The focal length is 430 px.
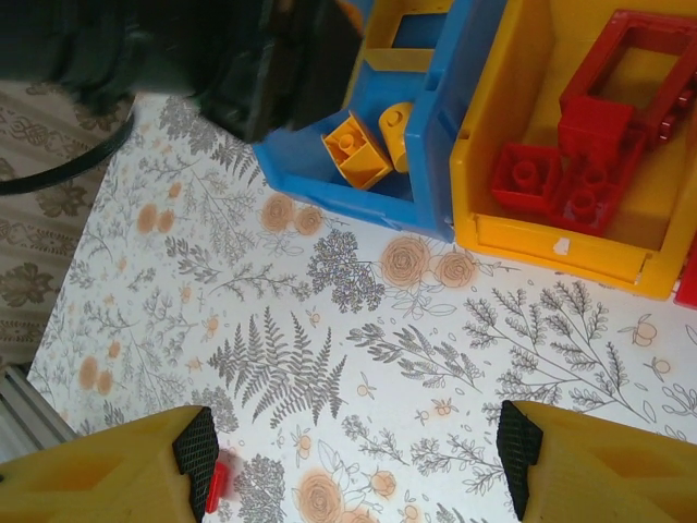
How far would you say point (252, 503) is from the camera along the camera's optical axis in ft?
1.161

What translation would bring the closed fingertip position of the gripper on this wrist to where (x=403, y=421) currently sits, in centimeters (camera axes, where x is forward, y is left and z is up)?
(21.0, -3.6, -7.9)

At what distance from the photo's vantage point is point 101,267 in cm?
55.9

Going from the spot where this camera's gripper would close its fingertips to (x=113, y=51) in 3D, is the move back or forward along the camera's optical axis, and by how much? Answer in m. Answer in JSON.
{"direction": "forward", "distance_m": 0.043}

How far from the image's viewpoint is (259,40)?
0.518 feet

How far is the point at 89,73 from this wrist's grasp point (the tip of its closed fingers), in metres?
0.138

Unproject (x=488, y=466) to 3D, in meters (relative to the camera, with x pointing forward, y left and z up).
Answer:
(0.268, -0.087, -0.131)

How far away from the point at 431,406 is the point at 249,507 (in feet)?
0.608

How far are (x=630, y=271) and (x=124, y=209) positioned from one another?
56.6 cm

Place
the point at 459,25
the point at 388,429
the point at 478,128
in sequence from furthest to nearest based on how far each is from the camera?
the point at 388,429 > the point at 478,128 > the point at 459,25

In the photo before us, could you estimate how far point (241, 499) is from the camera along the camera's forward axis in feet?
1.181

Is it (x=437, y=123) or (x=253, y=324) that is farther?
(x=253, y=324)

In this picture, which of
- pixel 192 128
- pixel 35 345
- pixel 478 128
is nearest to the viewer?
pixel 478 128

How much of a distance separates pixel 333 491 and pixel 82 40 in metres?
0.315

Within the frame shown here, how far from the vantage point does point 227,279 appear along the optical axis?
0.430 metres

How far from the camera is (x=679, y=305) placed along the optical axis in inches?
9.33

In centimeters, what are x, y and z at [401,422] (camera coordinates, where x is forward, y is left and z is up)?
(30.4, -3.6, -11.5)

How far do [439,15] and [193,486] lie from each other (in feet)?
1.288

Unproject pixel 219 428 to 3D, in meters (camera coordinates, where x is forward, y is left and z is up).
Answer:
(0.390, 0.122, -0.155)

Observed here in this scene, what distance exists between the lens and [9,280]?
606 millimetres

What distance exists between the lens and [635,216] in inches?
10.03

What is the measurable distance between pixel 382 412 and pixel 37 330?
0.611m

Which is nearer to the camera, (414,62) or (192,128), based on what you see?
(414,62)

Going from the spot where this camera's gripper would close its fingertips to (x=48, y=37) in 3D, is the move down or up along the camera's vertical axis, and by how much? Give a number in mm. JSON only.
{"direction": "up", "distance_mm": 100}

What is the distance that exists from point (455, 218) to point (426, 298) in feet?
0.241

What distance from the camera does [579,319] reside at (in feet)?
0.855
